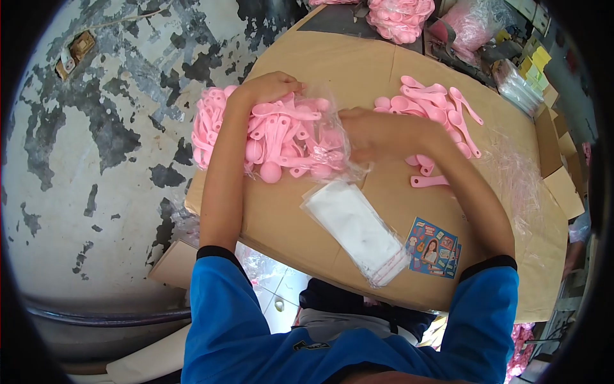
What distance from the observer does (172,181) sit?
0.822 m

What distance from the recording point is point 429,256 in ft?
0.822

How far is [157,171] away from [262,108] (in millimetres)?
727

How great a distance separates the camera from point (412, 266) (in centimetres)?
25.4

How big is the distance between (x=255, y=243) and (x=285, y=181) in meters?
0.118

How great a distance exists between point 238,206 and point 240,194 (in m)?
0.021

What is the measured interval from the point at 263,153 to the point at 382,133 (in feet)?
0.642

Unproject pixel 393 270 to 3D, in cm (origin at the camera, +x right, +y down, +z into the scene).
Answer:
(13.6, 12.3, 25.6)

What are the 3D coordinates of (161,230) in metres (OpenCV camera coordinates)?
(-0.744, 0.220, 0.819)

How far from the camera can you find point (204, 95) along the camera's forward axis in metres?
0.379

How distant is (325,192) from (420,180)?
167 mm

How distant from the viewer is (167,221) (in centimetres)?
85.0

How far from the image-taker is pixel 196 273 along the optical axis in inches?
9.06

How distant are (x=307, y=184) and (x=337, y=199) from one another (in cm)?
5.7

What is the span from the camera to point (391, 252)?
10.44 inches

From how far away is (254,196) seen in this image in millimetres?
338

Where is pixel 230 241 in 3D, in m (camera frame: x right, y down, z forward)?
(-0.115, 0.084, 0.290)

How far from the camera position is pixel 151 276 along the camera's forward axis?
789 millimetres
